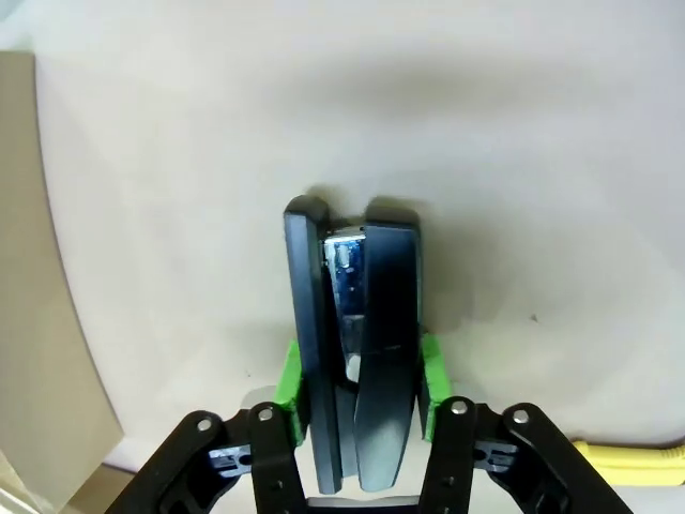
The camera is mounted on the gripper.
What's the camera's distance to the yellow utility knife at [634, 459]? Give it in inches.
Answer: 5.7
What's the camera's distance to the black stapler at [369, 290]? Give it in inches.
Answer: 4.7
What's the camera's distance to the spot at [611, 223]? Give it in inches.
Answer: 4.9
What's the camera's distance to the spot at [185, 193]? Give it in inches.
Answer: 5.9
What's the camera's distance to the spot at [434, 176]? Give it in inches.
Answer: 5.2
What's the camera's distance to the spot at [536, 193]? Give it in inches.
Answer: 5.0
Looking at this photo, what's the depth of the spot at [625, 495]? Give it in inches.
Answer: 6.3
